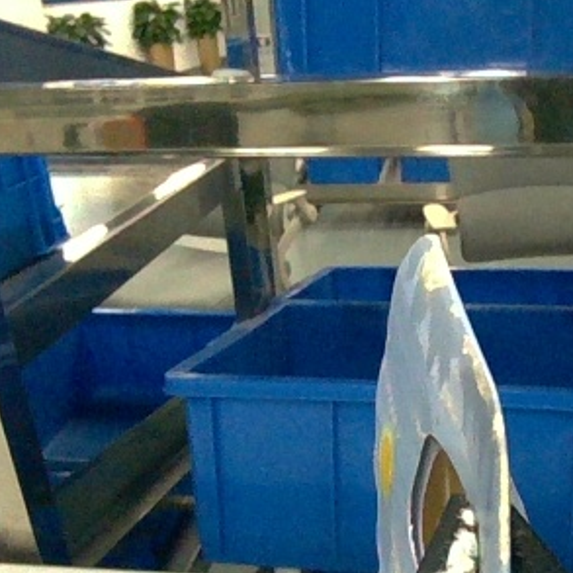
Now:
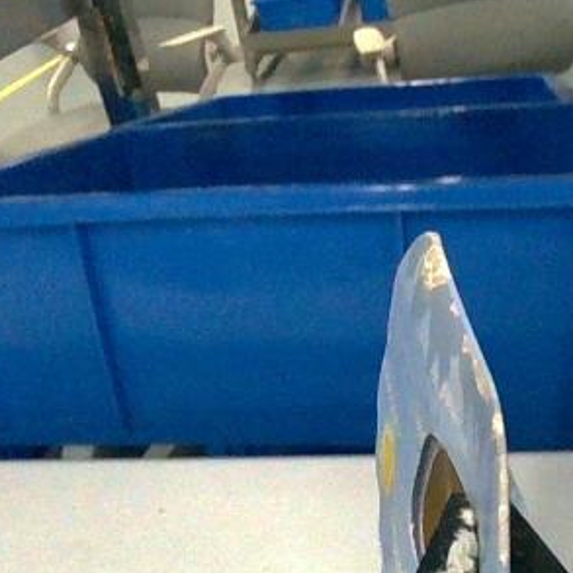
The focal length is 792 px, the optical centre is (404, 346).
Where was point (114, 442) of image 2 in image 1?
[323, 568]
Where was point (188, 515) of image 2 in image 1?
out of view
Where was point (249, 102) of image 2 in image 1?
[357, 276]
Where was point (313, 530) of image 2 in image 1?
out of view
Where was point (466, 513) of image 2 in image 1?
on the gripper
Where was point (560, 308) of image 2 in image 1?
out of view
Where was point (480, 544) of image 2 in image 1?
on the gripper
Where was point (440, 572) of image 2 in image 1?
on the gripper
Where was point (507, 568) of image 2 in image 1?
on the gripper
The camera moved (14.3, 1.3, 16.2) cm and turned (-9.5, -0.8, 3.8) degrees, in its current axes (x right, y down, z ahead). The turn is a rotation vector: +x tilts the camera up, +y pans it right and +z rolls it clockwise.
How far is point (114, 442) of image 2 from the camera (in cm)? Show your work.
Same point in image 1: (323, 568)
Lens distortion: small
Corrected for the turn = (323, 568) rotated by (9.5, 0.8, -3.8) degrees = (347, 436)
Disparity in x = 347 - 114 = 233 px
Pixels from centre = 347 - 404 = -57 px
Depth = (focal length * move right - pixels from centre * move ahead) / disparity = (792 * 14.3 - (-57) * 16.2) / 233 = (11325.6 - (-923.4)) / 233 = 12249 / 233 = 52.6 cm
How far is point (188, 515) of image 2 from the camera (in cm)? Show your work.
Same point in image 1: out of view, so can't triangulate
Depth: about 40.1 cm
